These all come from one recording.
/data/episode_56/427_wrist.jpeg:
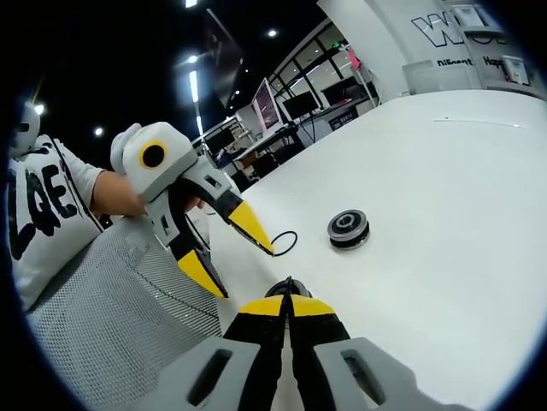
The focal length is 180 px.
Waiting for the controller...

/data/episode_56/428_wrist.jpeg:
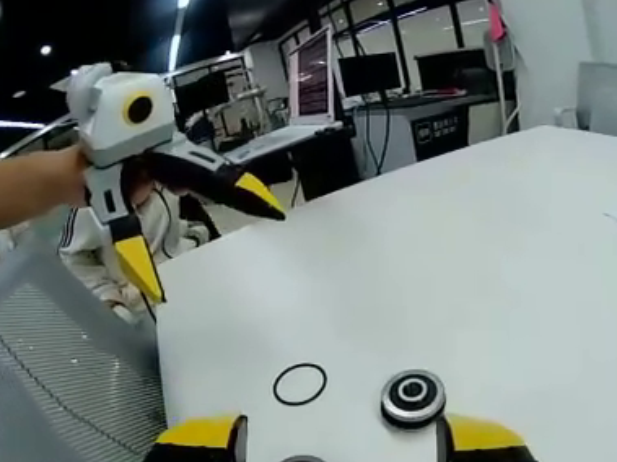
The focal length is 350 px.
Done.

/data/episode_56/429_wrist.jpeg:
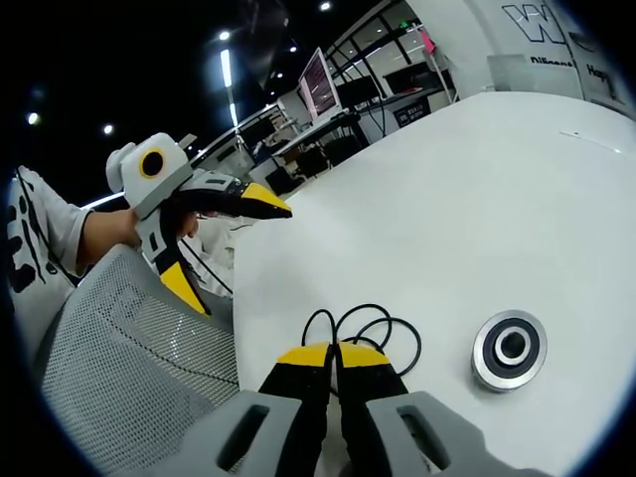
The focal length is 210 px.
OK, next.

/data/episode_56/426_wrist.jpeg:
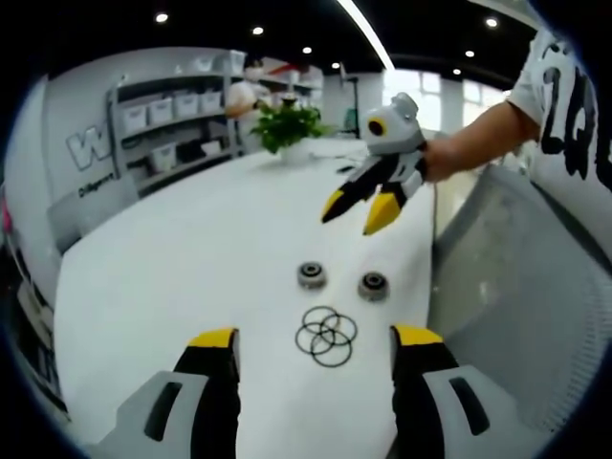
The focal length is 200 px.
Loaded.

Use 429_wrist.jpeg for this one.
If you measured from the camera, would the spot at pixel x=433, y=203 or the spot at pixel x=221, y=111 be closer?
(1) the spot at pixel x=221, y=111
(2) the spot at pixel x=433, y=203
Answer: (2) the spot at pixel x=433, y=203
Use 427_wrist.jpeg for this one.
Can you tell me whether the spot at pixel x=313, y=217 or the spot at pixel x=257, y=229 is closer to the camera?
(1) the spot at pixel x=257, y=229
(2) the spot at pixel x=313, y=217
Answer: (1) the spot at pixel x=257, y=229
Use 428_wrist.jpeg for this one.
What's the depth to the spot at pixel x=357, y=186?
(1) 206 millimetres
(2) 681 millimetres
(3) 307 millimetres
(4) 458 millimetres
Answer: (2) 681 millimetres
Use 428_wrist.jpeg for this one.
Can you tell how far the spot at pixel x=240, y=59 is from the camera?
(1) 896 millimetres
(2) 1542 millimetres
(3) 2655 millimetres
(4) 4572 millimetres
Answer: (4) 4572 millimetres
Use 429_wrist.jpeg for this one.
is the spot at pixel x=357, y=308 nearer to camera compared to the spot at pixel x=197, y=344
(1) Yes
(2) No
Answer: (1) Yes
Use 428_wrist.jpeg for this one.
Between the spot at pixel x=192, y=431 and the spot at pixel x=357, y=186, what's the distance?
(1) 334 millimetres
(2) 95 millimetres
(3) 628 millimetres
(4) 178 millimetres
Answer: (3) 628 millimetres
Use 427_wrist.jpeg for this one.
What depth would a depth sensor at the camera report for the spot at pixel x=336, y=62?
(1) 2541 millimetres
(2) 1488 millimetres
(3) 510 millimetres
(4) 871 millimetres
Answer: (1) 2541 millimetres
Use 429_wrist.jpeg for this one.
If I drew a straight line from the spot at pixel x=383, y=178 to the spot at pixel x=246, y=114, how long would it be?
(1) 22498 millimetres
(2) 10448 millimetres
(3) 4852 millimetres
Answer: (3) 4852 millimetres
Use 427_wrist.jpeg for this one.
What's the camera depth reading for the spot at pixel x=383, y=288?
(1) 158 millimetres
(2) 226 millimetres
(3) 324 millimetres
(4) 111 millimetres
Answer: (4) 111 millimetres
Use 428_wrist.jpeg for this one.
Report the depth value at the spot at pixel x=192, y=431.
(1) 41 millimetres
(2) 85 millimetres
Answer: (2) 85 millimetres
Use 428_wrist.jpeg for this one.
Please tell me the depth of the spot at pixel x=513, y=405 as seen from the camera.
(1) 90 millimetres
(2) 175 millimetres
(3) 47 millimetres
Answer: (2) 175 millimetres
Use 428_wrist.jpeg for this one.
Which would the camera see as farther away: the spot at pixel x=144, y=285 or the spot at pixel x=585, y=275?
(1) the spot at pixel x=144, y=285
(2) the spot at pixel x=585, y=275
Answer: (2) the spot at pixel x=585, y=275
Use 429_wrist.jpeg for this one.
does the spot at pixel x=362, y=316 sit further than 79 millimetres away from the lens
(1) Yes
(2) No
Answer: (1) Yes
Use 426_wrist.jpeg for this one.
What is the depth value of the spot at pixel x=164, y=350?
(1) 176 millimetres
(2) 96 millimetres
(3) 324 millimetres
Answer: (1) 176 millimetres
